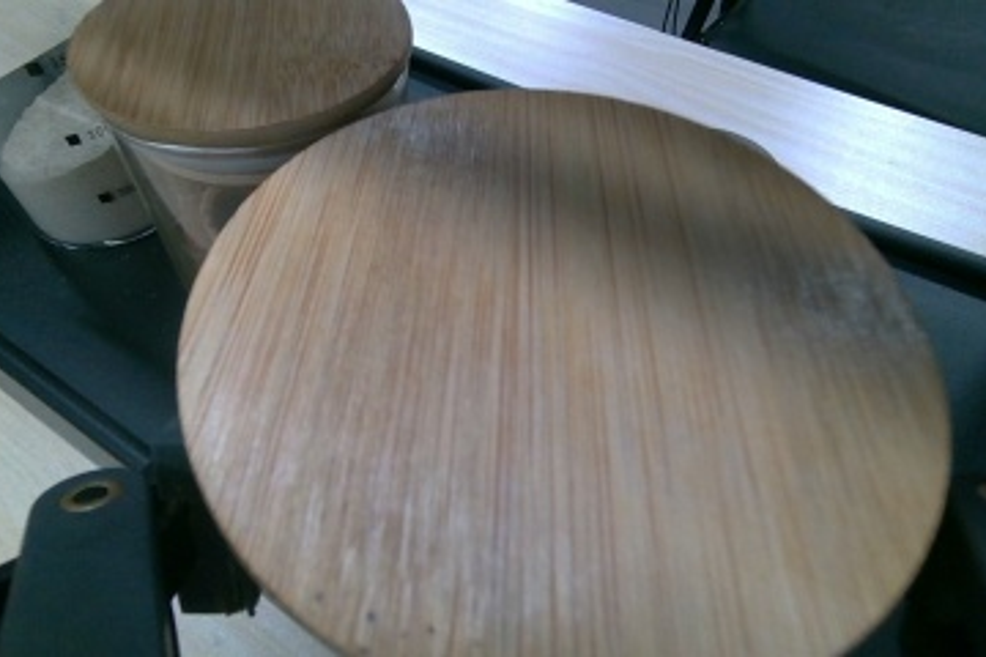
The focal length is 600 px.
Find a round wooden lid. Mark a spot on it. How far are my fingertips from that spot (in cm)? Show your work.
Where the fingertips would meet: pixel (498, 362), depth ≈ 11.2 cm
Round wooden lid: pixel (206, 72), depth ≈ 11.1 cm
Ahead = object depth − fingertip depth = 11.1 − 11.2 = -0.1 cm
Right of the fingertips ≈ -5.5 cm
Down from the fingertips ≈ -5.5 cm
Total distance = √(ahead² + right² + down²) = √((-0.1)² + (-5.5)² + (-5.5)²) = 7.8 cm
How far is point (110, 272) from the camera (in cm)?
19.3
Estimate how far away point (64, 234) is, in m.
0.192
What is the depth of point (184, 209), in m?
0.125
